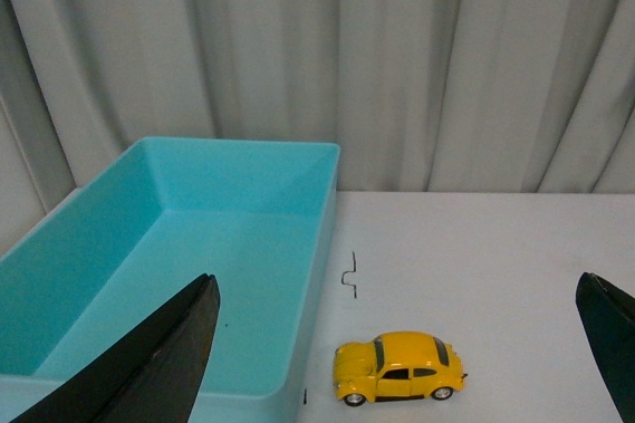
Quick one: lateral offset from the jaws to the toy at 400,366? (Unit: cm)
right by 2.9
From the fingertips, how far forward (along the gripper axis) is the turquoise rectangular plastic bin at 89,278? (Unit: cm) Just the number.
25.1
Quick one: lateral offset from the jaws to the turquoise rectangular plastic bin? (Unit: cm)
left by 26.4
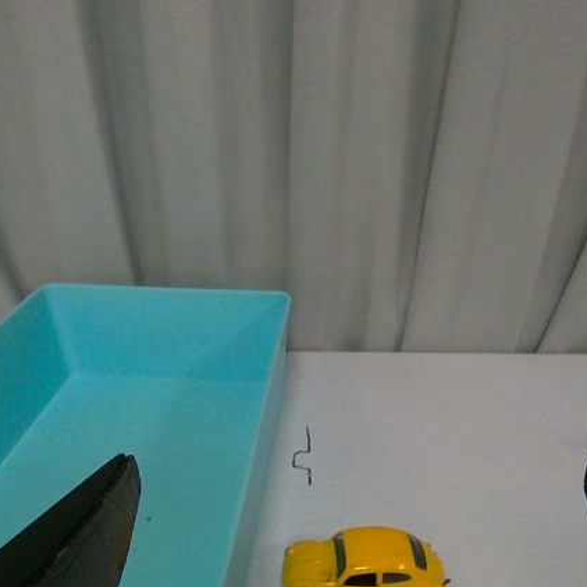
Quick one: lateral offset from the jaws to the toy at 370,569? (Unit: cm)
right by 3.2
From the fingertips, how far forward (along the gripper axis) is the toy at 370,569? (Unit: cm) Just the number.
14.5
